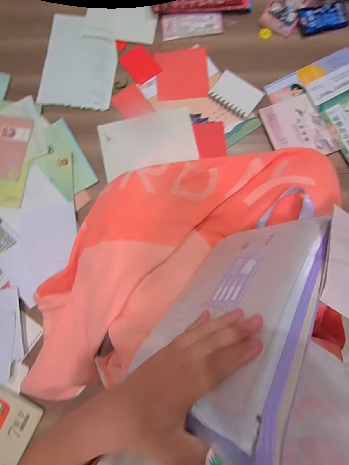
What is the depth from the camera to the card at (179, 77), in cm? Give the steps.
Edges: (182, 49), (182, 99)
Real span across the line of sight ≈ 14.1 cm
Span in pixels = 99 - 49 = 50 px
Focal length ≈ 220 px
Distance from the camera = focal length × real span / span in pixels = 220 × 14.1 / 50 = 62.0 cm
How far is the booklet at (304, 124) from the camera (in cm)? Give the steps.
Edges: (301, 94), (326, 155)
Real span across the line of sight ≈ 17.7 cm
Span in pixels = √((326 - 301)² + (155 - 94)²) = 66 px
Distance from the camera = focal length × real span / span in pixels = 220 × 17.7 / 66 = 59.0 cm
